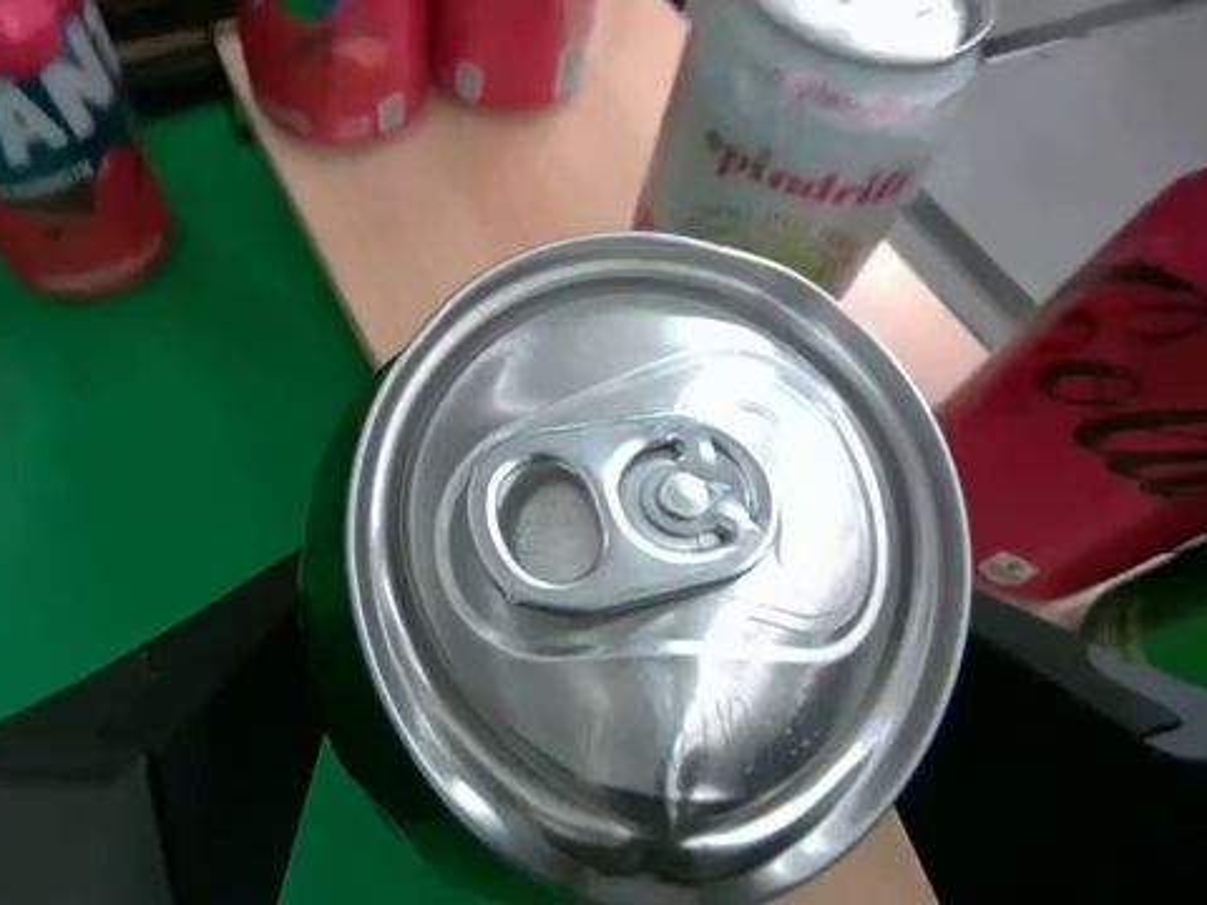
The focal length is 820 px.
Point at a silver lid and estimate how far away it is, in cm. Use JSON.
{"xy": [660, 539], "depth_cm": 7.2}
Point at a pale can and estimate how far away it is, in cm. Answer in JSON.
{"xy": [821, 84], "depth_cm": 16.5}
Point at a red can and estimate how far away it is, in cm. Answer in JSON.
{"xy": [335, 51], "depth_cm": 25.7}
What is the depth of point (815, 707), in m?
0.070
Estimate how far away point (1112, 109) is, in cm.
182.1
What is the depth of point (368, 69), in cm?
26.7
